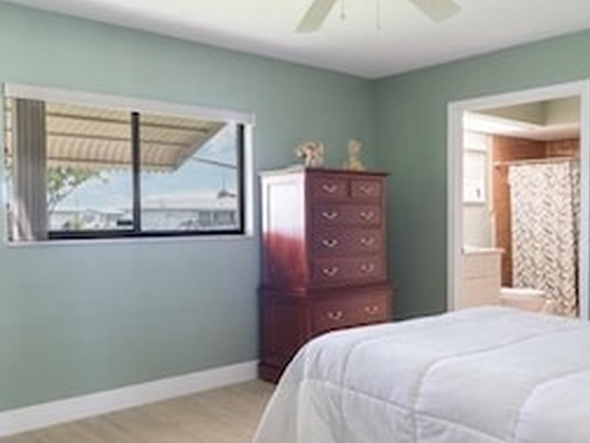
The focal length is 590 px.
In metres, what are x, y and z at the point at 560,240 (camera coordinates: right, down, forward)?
(2.73, 0.20, 6.55)

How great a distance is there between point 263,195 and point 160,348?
4.42 feet

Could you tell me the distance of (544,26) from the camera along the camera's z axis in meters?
4.01

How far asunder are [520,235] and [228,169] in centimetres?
399

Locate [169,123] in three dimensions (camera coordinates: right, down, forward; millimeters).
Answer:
(-879, -672, 4006)

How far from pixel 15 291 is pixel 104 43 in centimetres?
159

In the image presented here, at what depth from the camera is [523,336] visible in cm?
272

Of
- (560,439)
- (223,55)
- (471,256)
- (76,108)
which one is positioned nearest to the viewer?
(560,439)

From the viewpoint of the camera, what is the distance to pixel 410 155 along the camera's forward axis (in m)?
5.08

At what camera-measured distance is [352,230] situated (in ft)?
14.6

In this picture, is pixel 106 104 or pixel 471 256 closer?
pixel 106 104

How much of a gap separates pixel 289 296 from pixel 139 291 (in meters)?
1.06

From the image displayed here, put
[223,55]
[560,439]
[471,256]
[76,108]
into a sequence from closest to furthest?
[560,439] → [76,108] → [223,55] → [471,256]

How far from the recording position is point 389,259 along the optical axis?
518cm

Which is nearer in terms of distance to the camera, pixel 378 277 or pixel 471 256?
pixel 378 277

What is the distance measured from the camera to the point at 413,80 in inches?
199

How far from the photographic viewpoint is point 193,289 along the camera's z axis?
4.04 m

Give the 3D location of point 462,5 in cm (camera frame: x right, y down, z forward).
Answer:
(93, -123, 352)

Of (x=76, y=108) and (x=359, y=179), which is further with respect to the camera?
(x=359, y=179)

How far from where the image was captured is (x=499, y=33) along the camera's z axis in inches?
162

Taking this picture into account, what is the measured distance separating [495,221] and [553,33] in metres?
3.28

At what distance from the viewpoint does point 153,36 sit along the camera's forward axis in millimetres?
3811

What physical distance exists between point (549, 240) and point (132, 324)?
15.6 ft
